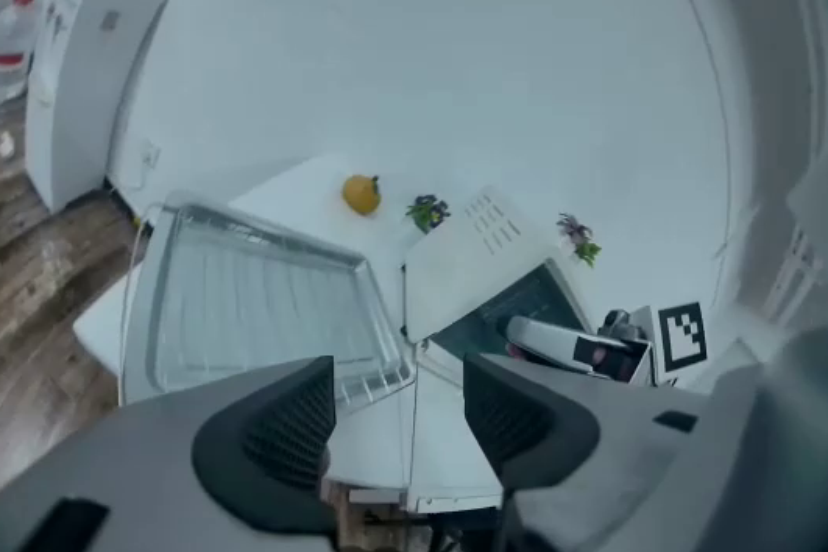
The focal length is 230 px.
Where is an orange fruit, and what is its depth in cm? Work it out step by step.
Position in the image: (359, 195)
Endpoints: (360, 175), (360, 214)
Size in the image = 214 - 175 = 39 px
True size ≈ 9.3 cm
Depth = focal length · true size / size in the image = 230 · 9.3 / 39 = 54.8 cm
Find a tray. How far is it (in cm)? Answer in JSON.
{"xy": [254, 304], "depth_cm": 22.3}
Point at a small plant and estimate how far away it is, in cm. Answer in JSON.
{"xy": [426, 214], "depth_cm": 61.0}
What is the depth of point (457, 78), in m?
0.51
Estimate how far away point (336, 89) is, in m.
0.52
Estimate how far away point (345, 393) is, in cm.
22.6
